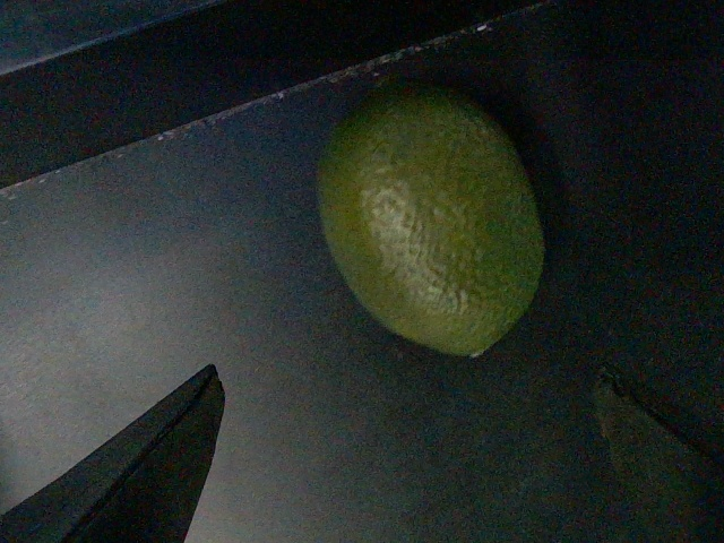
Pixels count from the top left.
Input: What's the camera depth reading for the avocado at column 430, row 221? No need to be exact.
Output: The camera is 114 mm from the avocado at column 430, row 221.
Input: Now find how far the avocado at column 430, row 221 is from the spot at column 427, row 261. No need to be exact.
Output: ~10 mm
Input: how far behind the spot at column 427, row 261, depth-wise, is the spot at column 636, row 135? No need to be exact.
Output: by 51 mm
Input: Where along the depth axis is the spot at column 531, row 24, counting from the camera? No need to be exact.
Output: It's roughly 161 mm from the lens.
